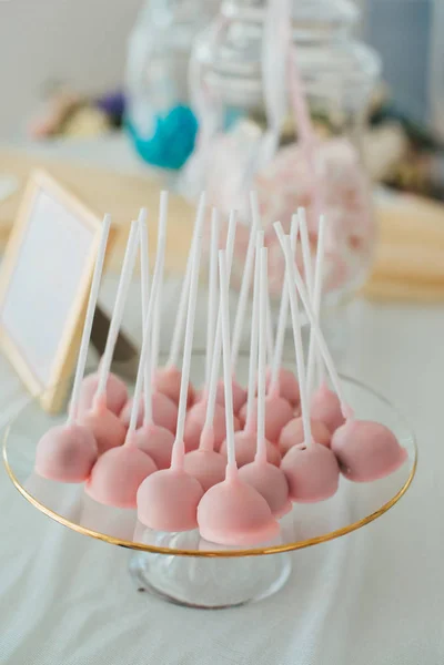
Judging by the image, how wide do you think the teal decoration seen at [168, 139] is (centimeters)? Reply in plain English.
A gripper closing on the teal decoration seen at [168, 139] needs an opening of about 6.5cm.

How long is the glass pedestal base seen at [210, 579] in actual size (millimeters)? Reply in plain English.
The overall length of the glass pedestal base seen at [210, 579] works out to 86mm.

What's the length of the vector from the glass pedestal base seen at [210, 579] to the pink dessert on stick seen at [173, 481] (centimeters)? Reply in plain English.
The distance separating the glass pedestal base seen at [210, 579] and the pink dessert on stick seen at [173, 481] is roughly 9.3cm.

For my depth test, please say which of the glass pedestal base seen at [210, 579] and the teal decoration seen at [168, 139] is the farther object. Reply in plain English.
Depth comparison of the glass pedestal base seen at [210, 579] and the teal decoration seen at [168, 139]: the farther is the teal decoration.

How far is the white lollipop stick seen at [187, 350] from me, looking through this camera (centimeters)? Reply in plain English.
The camera sees the white lollipop stick seen at [187, 350] at a depth of 63.2cm.

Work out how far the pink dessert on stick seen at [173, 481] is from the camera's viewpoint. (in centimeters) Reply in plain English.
The pink dessert on stick seen at [173, 481] sits 62.6cm from the camera.

